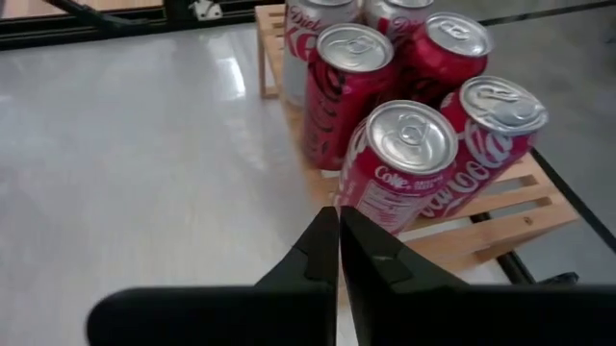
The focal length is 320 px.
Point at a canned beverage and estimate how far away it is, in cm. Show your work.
Pixel: (402, 147)
Edges: (351, 140), (442, 185)
Span in the image = sqrt((442 - 351)**2 + (185 - 140)**2) = 102 px
True span ~ 6.0 cm
Distance from the camera = focal length * true span / span in the image = 320 * 6.0 / 102 = 18.8 cm
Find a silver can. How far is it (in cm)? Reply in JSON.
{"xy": [395, 15], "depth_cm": 27.3}
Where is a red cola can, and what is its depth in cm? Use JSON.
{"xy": [351, 68], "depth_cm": 21.1}
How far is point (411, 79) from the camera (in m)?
0.26
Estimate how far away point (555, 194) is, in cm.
32.6
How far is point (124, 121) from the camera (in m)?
0.54
